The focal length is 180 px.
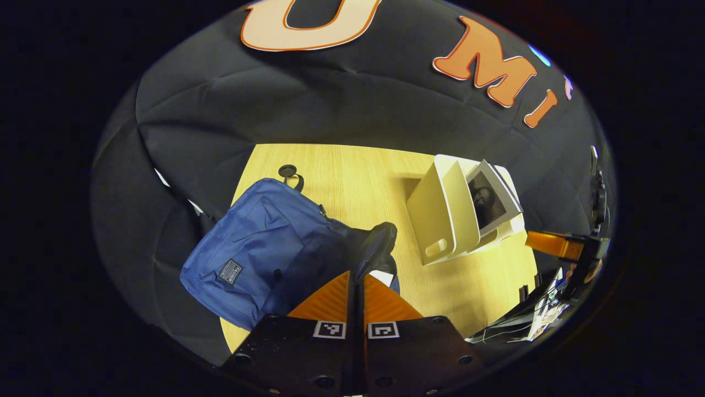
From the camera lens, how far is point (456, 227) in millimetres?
404

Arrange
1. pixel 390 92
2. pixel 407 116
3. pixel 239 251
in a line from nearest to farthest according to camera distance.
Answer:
pixel 239 251
pixel 390 92
pixel 407 116

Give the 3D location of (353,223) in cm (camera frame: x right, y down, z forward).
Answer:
(0.1, 5.6, 45.2)

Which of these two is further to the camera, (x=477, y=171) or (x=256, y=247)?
(x=477, y=171)

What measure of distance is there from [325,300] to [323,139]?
0.57 meters

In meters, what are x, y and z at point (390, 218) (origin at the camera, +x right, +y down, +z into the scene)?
(0.103, 0.044, 0.479)

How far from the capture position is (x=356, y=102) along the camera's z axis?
1.339ft

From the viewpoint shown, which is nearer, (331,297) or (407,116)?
(331,297)

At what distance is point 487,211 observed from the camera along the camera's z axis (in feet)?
1.10

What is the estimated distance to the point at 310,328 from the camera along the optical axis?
61 mm

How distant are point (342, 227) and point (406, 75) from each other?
0.44 metres

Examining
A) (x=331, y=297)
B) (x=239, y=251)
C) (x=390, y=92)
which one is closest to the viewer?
(x=331, y=297)

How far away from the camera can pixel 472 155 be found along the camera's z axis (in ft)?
1.95

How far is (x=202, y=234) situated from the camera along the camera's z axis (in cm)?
58.6

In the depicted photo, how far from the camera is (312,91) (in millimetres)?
365

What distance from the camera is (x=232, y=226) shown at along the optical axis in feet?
0.88

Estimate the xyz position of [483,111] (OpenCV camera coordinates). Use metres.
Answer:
(0.427, -0.344, 0.377)

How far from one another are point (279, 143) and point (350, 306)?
646 millimetres

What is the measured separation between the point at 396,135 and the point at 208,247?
2.049ft

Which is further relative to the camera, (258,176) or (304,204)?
(258,176)

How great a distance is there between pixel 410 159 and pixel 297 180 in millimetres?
429

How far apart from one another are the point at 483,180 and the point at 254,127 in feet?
2.22

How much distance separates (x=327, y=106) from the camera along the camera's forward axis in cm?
41.8
